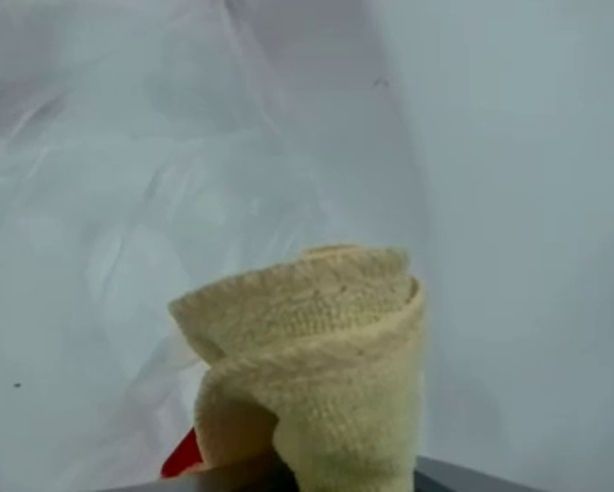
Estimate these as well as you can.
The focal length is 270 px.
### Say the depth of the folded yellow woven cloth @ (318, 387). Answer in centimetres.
5.5 centimetres

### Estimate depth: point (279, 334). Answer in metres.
0.063 metres

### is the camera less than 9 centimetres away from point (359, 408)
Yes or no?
Yes

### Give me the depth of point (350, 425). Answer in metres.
0.053 metres

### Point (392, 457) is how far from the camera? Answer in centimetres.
5.4 centimetres

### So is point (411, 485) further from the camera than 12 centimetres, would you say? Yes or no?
No

